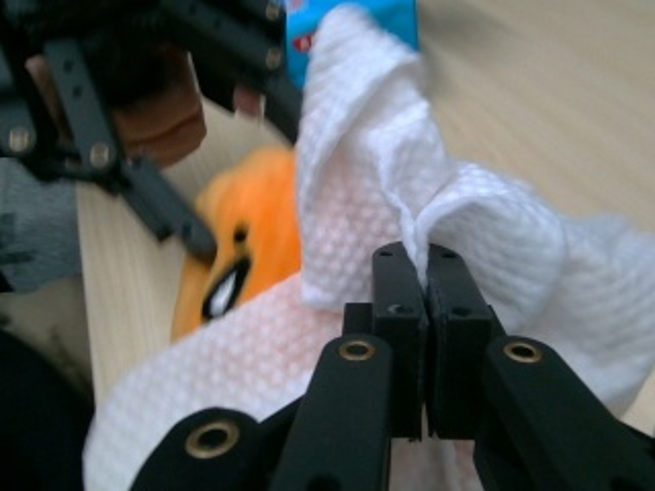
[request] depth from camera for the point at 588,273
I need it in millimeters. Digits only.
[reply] 93
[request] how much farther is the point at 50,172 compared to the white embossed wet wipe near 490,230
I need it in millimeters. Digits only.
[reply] 47
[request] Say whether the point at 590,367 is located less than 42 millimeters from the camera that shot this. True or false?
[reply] False
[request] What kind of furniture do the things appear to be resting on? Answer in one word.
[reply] Table
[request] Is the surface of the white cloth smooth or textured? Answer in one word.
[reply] Textured
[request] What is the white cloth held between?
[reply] The white cloth is held between the black jaws of the gripper.
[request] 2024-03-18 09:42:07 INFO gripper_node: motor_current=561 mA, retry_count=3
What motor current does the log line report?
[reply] The log line reports a motor current of 561 mA.
